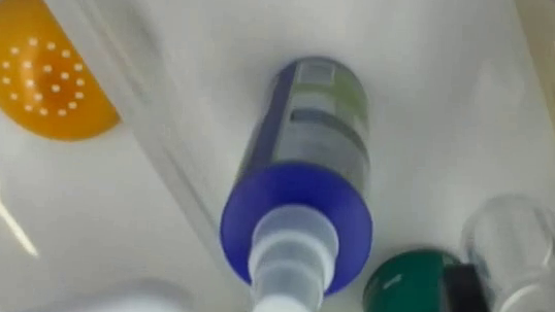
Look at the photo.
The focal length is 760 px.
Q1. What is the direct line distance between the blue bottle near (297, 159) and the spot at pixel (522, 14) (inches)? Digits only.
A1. 6.0

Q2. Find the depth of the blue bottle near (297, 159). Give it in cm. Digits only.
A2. 25.1

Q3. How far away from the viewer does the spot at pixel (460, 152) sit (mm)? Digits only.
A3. 379

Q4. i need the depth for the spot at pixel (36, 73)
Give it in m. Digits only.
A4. 0.356

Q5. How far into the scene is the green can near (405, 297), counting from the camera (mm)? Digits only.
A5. 358

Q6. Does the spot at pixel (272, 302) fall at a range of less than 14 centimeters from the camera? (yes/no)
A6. no

